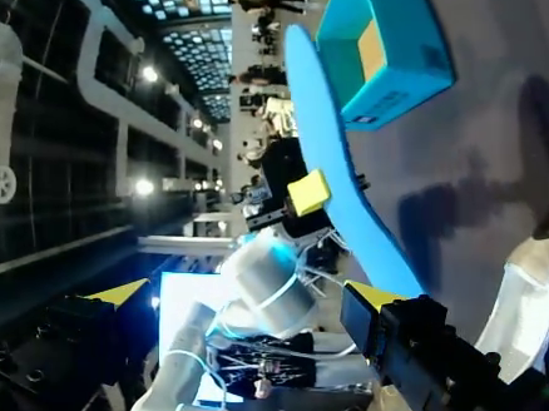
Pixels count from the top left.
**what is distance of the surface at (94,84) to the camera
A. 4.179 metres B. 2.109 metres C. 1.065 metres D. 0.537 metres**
A

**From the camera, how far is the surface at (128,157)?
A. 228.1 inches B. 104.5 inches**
A

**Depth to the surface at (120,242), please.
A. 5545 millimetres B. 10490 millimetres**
A

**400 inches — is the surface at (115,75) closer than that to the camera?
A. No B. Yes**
B

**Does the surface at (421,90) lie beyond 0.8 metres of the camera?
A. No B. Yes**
A

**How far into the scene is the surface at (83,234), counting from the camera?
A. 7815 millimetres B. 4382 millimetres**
B

